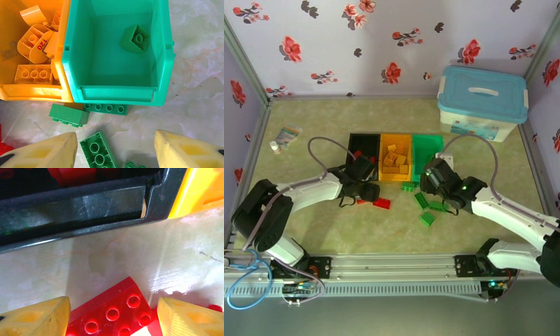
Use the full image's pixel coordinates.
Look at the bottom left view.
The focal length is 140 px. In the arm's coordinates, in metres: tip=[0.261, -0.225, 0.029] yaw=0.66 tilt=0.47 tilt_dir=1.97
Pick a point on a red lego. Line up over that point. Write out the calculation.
Red lego: at (105, 318)
Where the gripper would land: (113, 295)
Gap right in the picture ~ -0.006 m
Gap up in the picture ~ -0.016 m
Picture right, in the arm's axes = (cos(yaw), sin(yaw)) = (cos(0.66), sin(0.66)) = (0.790, 0.613)
Picture up, in the arm's axes = (-sin(yaw), cos(yaw)) = (-0.613, 0.790)
Move = gap right * picture right + gap up * picture up = -0.006 * (0.790, 0.613) + (-0.016) * (-0.613, 0.790) = (0.005, -0.016) m
Goal = tip + move = (0.261, -0.225) + (0.005, -0.016) = (0.266, -0.241) m
Length of the move = sqrt(0.005**2 + (-0.016)**2) = 0.017 m
Lined up before the move (within 0.02 m)? 0.017 < 0.02, so yes
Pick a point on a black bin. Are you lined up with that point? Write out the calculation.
Black bin: at (87, 203)
Where the gripper would land: (113, 295)
Gap right in the picture ~ -0.016 m
Gap up in the picture ~ 0.053 m
Picture right, in the arm's axes = (cos(yaw), sin(yaw)) = (cos(0.66), sin(0.66)) = (0.790, 0.613)
Picture up, in the arm's axes = (-sin(yaw), cos(yaw)) = (-0.613, 0.790)
Move = gap right * picture right + gap up * picture up = -0.016 * (0.790, 0.613) + 0.053 * (-0.613, 0.790) = (-0.045, 0.032) m
Goal = tip + move = (0.261, -0.225) + (-0.045, 0.032) = (0.216, -0.193) m
Length of the move = sqrt((-0.045)**2 + 0.032**2) = 0.055 m
Lined up (within 0.02 m)? 0.055 >= 0.02, so no
